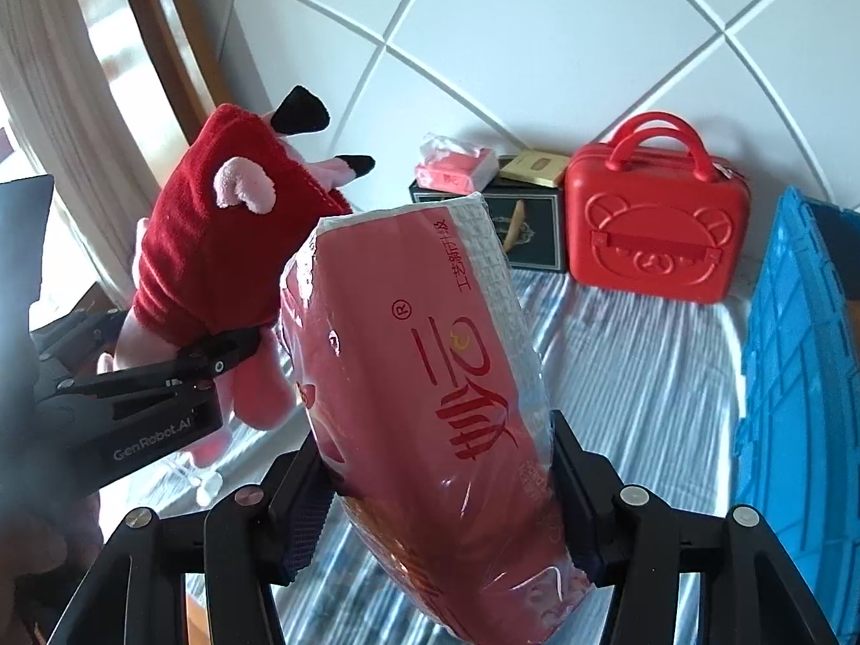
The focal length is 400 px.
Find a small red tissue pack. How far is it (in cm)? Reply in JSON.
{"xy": [457, 168], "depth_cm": 61.0}
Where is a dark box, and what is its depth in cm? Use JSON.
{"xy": [529, 233], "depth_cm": 67.6}
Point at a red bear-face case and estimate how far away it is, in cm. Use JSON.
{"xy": [652, 233], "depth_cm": 52.9}
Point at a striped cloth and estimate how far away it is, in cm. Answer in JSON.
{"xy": [639, 389], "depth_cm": 52.5}
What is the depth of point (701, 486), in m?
0.399
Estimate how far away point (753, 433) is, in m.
0.304
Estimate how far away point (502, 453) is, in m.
0.088
